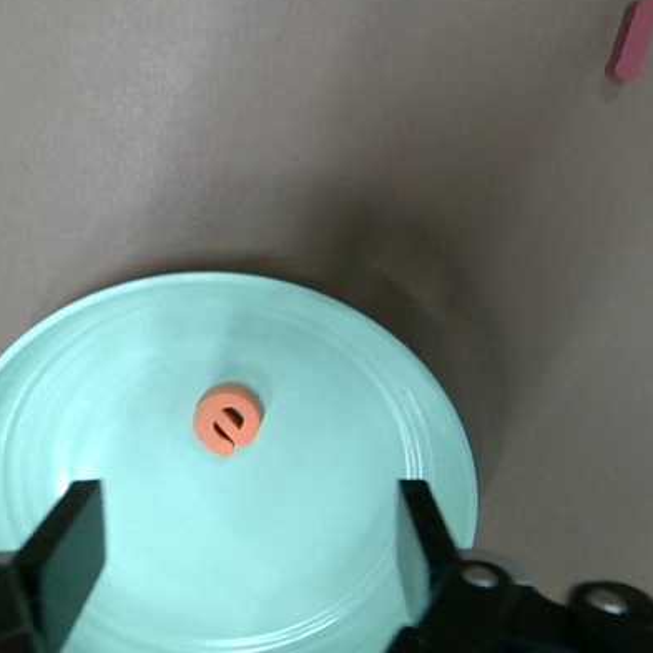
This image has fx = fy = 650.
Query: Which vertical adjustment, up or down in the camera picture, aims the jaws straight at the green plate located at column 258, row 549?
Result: Down
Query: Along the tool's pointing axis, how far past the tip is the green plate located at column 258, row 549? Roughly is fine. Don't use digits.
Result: Nine centimetres
